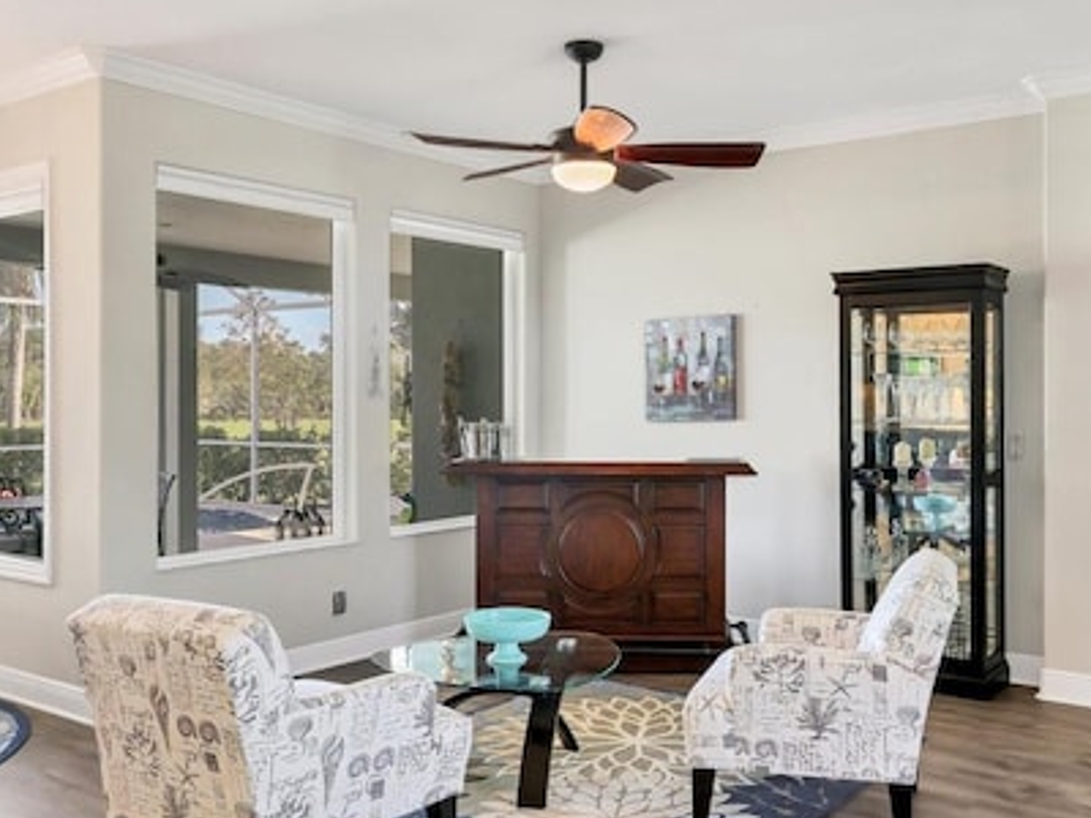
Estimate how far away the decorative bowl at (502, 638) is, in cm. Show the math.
Edges: (463, 626), (551, 626)
Actual size ~ 31.8 cm
Apparent size = 551 - 463 = 88 px
Focal length ~ 1100 px
Depth = focal length * actual size / apparent size = 1100 * 31.8 / 88 = 397.5 cm
